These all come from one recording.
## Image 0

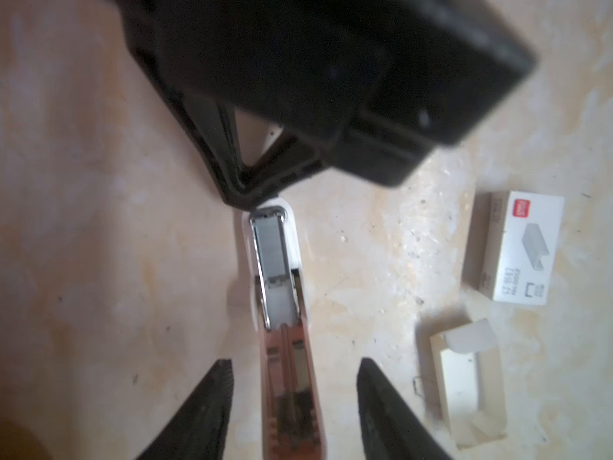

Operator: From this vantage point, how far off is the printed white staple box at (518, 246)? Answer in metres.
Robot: 0.140
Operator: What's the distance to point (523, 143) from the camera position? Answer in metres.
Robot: 0.149
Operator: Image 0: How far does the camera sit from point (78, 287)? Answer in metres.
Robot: 0.134
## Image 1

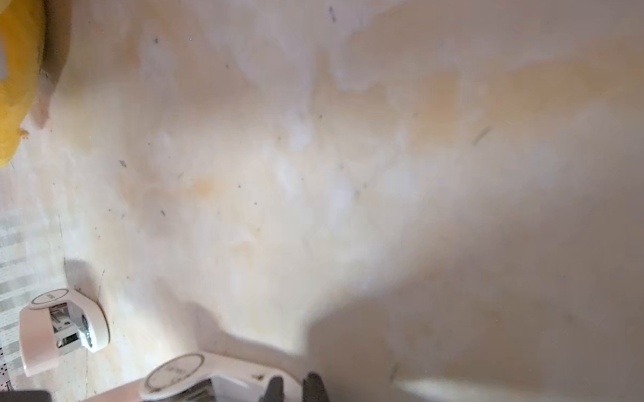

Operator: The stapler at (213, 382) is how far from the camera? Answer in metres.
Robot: 0.117
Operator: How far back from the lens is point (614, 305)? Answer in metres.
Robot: 0.057
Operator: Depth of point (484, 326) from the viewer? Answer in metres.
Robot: 0.070
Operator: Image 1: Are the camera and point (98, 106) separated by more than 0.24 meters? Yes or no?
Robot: no
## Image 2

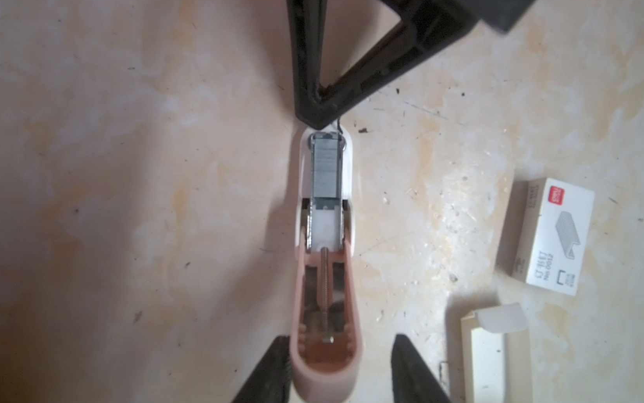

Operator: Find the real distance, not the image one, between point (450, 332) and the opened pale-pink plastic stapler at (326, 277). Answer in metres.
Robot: 0.086
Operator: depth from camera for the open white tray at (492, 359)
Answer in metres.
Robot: 0.145
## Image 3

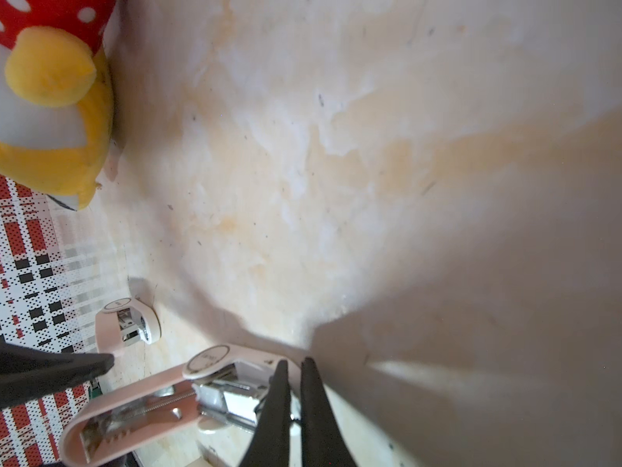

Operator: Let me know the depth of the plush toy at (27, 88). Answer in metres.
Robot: 0.102
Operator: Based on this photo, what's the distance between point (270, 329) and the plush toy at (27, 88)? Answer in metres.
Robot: 0.142
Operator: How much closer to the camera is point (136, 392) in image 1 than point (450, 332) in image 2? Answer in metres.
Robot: 0.022
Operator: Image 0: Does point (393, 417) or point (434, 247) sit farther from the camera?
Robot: point (434, 247)
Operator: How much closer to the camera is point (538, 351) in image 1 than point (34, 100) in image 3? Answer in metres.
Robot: 0.041
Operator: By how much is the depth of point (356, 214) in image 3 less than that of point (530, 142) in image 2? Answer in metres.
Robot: 0.072
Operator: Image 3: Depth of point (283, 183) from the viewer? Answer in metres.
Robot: 0.090
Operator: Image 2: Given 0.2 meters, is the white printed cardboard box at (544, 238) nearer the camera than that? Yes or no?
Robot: yes
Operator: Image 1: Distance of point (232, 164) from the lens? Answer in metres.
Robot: 0.102
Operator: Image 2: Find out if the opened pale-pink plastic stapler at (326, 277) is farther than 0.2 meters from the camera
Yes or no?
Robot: no
